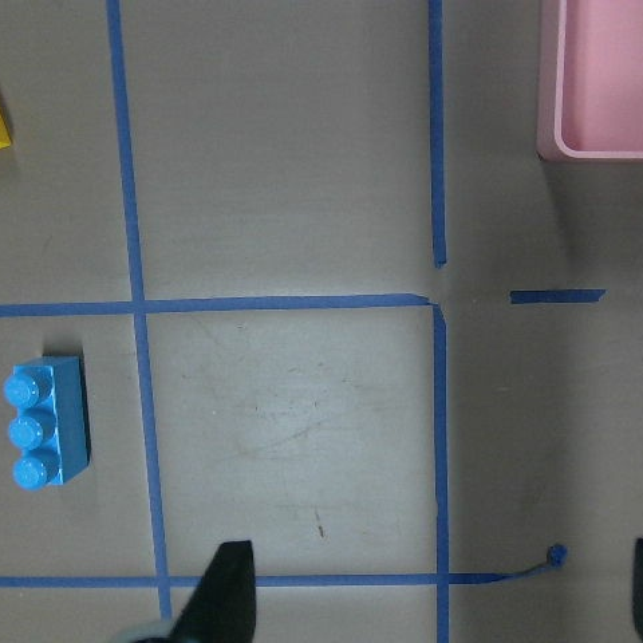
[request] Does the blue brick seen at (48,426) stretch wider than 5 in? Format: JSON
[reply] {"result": false}
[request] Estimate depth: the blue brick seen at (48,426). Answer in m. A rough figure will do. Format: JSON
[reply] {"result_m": 0.48}
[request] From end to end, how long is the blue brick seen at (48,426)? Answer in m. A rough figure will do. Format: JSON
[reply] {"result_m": 0.10}
